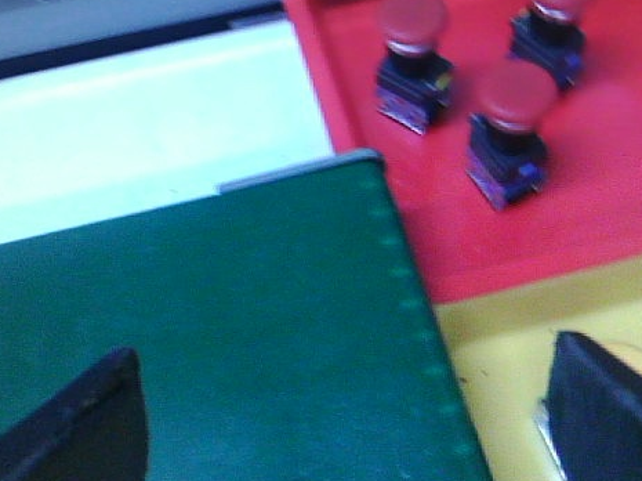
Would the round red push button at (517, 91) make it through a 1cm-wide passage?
No.
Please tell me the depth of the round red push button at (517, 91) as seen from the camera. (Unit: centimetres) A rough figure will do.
Depth: 32cm.
